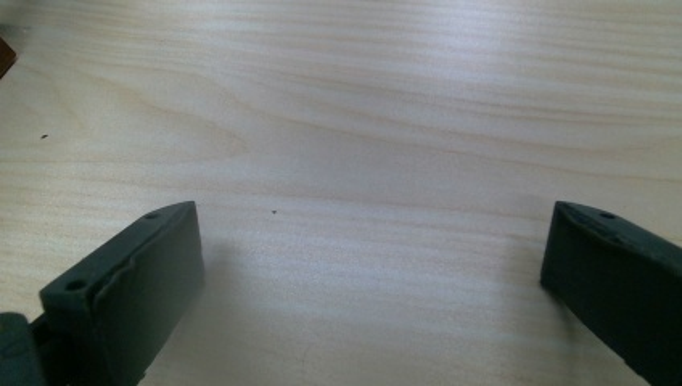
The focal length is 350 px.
Q1. nearer the camera? pixel (563, 299) or pixel (518, 131)
A1. Pixel (563, 299).

Q2. distance from camera to pixel (37, 192)? A rough figure will do.
A2. 11 cm.

Q3. How far from pixel (518, 131) is pixel (354, 142)? A rough figure will do.
A3. 6 cm.

Q4. Pixel (626, 82) — depth? A rough figure will do.
A4. 13 cm.

Q5. Let me know the depth of pixel (589, 121). A rough figure will do.
A5. 12 cm.

Q6. Where along the depth axis is pixel (354, 142), counting from the camera? A rough figure will do.
A6. 12 cm.

